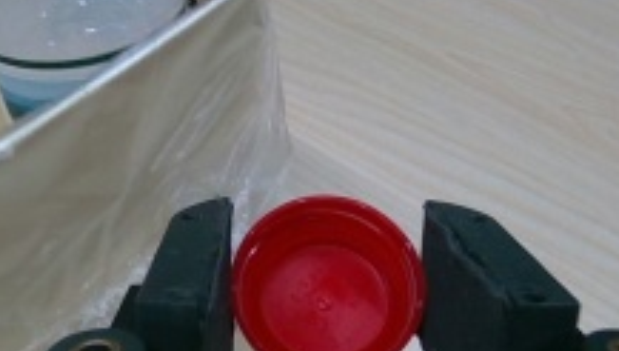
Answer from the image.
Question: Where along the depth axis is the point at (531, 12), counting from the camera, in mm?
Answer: From the viewpoint of this photo, the point at (531, 12) is 408 mm away.

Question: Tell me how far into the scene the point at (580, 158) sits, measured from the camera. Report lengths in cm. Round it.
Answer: Looking through the camera, the point at (580, 158) is about 32 cm away.

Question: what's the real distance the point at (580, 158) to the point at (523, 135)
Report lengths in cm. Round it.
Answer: As the crow flies, the point at (580, 158) to the point at (523, 135) is 3 cm.

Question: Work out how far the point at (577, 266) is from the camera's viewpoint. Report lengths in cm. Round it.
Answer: Relative to the camera, the point at (577, 266) sits at a depth of 28 cm.

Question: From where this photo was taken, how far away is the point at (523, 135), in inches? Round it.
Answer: The point at (523, 135) is at a depth of 13 in.

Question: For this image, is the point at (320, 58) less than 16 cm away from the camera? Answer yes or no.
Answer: no

